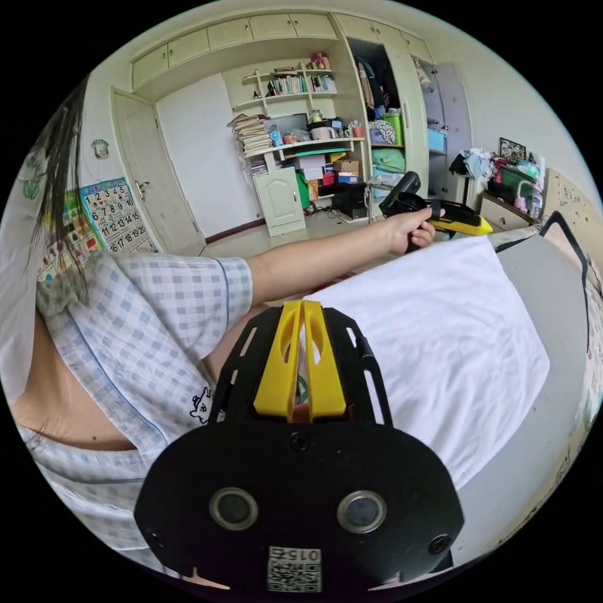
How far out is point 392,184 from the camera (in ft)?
3.300

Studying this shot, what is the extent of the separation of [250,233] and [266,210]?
601 millimetres

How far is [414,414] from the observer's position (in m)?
0.146

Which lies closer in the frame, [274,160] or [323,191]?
[274,160]

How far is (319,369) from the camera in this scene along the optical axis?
74 mm

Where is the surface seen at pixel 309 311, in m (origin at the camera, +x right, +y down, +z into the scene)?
(0.005, 0.003, 0.110)

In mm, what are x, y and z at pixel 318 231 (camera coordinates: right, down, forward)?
(185, -805, 1803)

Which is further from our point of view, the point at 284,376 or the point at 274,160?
the point at 274,160

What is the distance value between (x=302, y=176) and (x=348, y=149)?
23.82 inches

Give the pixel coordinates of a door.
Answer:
[151, 183]

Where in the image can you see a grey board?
[540, 283]

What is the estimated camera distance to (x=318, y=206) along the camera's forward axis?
224.6 centimetres

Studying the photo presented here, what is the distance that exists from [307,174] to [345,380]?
7.444 feet

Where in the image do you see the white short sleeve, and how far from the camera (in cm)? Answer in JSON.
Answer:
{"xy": [452, 352], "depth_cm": 17.8}

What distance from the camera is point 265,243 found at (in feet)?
6.092

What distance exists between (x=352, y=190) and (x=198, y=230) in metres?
2.099

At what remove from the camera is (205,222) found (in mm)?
2154

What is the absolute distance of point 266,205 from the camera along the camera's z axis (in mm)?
1687

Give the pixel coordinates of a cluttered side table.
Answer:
(509, 194)

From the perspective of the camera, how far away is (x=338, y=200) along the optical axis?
1.995m

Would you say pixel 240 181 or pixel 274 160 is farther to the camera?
pixel 240 181
